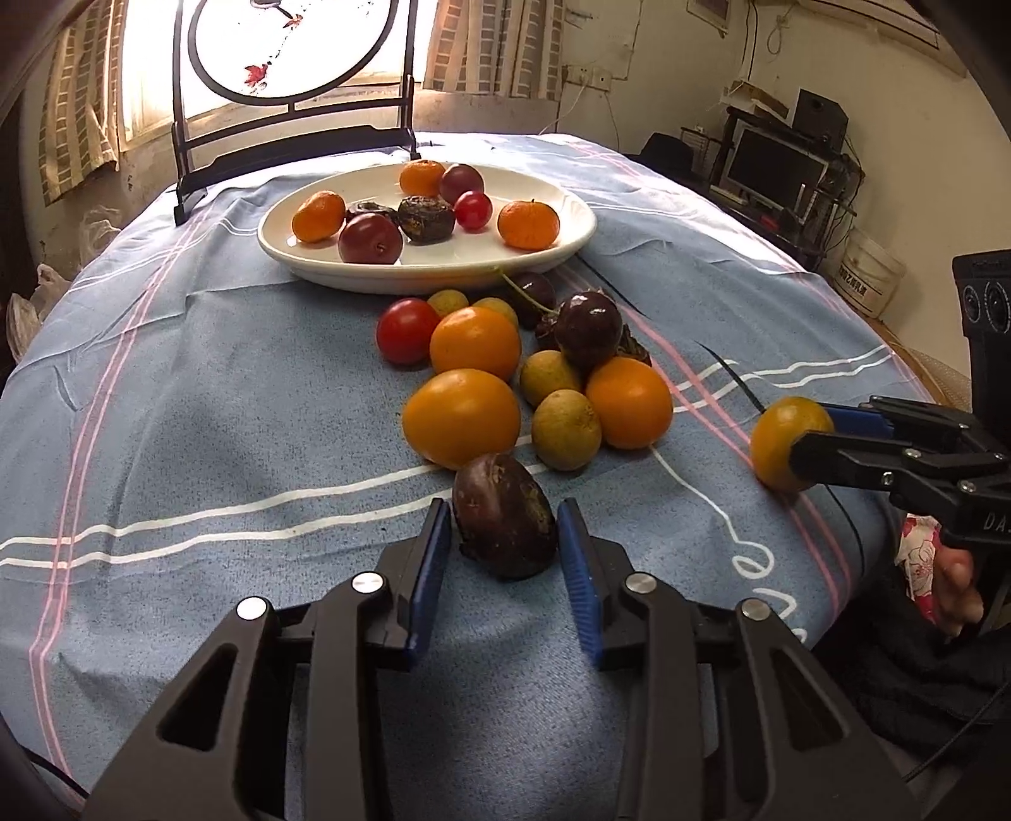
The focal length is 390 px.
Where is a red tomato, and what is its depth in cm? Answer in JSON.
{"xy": [405, 329], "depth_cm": 16.5}
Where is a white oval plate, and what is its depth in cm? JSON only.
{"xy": [426, 269], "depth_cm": 17.7}
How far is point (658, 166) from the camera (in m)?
1.095
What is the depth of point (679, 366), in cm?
19.4
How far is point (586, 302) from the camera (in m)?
0.144
